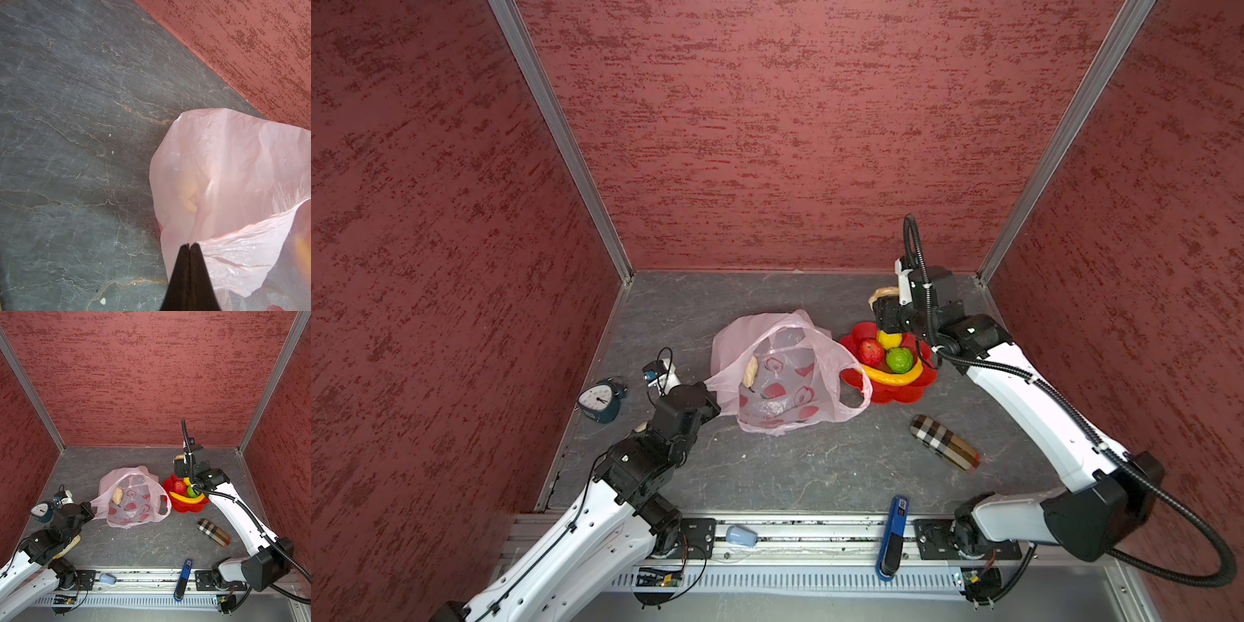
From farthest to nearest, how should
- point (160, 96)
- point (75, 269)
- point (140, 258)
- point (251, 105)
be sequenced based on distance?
point (251, 105), point (160, 96), point (140, 258), point (75, 269)

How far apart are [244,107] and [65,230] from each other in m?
0.532

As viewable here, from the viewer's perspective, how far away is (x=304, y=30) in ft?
1.197

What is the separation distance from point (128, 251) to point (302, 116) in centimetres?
64.3

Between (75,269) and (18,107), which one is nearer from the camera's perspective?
(75,269)

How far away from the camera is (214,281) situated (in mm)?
109

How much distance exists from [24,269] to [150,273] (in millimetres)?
141

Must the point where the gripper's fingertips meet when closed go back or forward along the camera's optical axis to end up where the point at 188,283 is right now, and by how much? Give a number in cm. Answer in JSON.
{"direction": "back", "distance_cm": 2.5}

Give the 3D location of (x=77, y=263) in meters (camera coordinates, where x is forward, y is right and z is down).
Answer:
(0.231, -0.088, 0.120)

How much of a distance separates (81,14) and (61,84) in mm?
181

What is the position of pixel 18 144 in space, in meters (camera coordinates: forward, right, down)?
(0.260, -0.168, -0.013)

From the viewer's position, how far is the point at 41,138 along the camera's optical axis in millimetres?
272

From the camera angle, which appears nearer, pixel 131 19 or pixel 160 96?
pixel 160 96

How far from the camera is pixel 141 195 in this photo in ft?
0.949

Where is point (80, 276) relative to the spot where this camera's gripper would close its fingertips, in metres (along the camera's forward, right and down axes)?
(0.134, -0.103, 0.082)

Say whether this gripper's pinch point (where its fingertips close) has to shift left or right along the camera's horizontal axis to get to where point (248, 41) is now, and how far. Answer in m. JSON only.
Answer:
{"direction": "right", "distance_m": 0.237}

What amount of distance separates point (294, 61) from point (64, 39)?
0.548 metres

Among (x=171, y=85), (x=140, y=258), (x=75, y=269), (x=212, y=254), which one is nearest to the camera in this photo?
(x=212, y=254)

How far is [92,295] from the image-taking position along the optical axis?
223 mm

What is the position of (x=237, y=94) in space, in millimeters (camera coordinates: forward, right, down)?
(524, 266, -186)

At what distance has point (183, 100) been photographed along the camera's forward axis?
1.356 ft

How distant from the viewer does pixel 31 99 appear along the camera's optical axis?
28.8 centimetres

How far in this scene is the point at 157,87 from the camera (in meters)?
0.396

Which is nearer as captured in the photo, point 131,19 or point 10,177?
point 10,177

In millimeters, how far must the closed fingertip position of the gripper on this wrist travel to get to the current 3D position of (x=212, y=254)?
25

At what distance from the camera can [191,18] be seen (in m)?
0.470

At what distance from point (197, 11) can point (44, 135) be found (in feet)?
1.508
